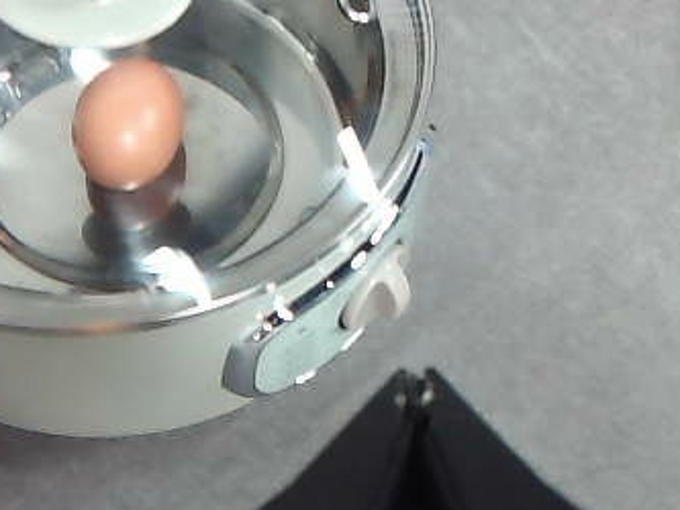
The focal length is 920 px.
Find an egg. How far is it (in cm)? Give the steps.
Position in the image: (129, 115)
Endpoints: (76, 150), (182, 97)
Size in the image = √((182 − 76)² + (150 − 97)²) = 119 px
Physical size ≈ 4.7 cm
Distance = focal length × physical size / size in the image = 920 × 4.7 / 119 = 36.3 cm
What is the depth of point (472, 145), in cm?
49.9
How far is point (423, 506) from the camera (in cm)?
11.2
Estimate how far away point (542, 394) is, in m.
0.442
